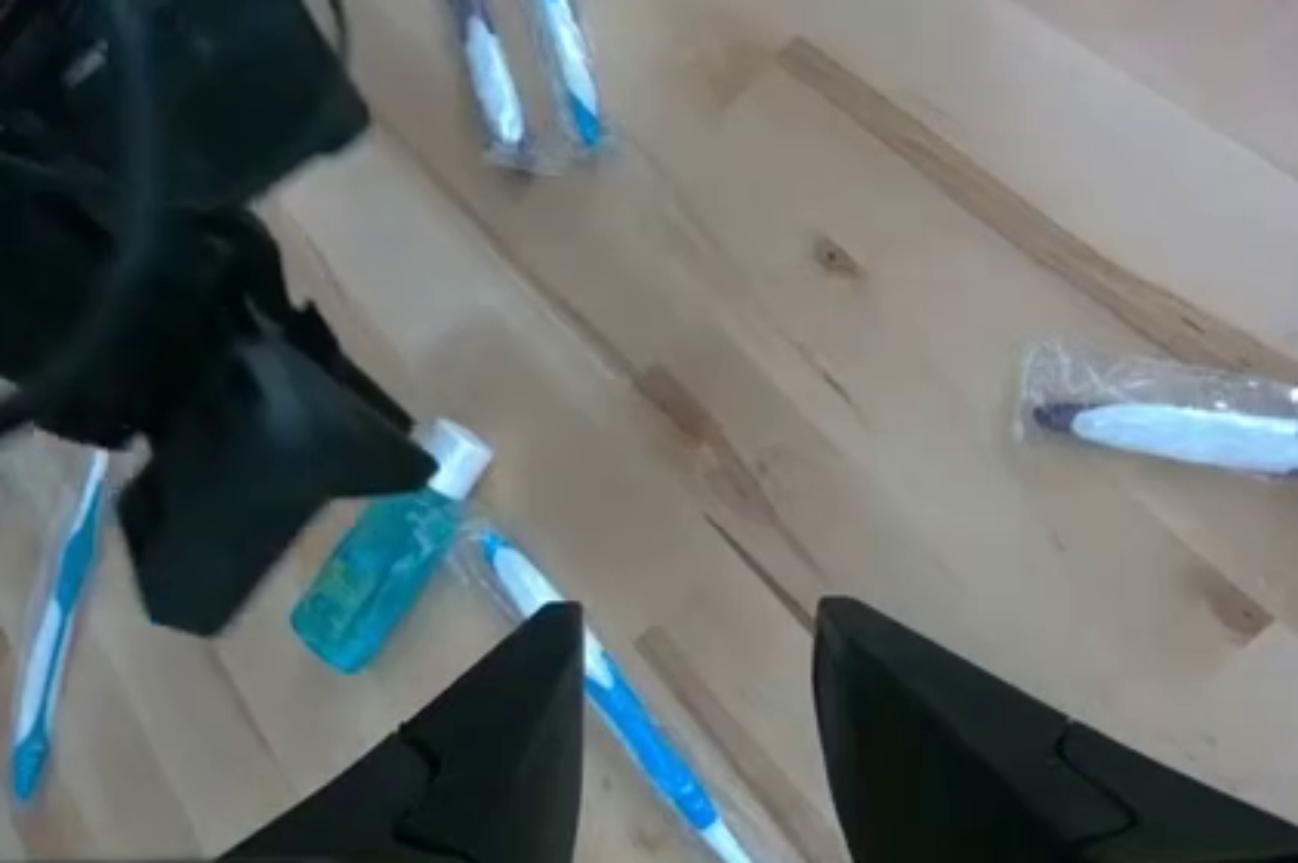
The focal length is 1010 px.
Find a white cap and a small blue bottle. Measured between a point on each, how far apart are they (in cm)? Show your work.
White cap: pixel (457, 448), depth ≈ 33.8 cm
Small blue bottle: pixel (368, 584), depth ≈ 33.7 cm
Difference in the image plane ≈ 5.4 cm
Depth difference = 33.8 − 33.7 = 0.1 cm
Distance = √(difference in the image plane² + depth difference²) = √(5.4² + 0.1²) = 5.4 cm
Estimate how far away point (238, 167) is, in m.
0.228
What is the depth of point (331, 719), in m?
0.354
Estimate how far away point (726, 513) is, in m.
0.308
